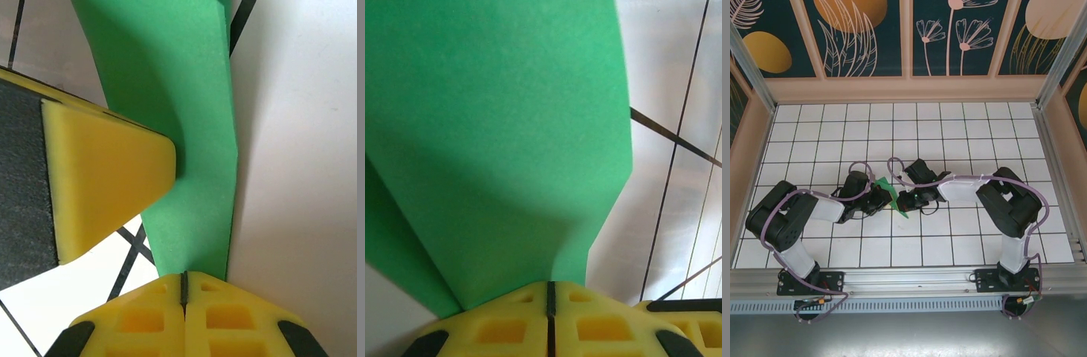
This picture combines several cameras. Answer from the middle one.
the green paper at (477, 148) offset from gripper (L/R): 0.015 meters left
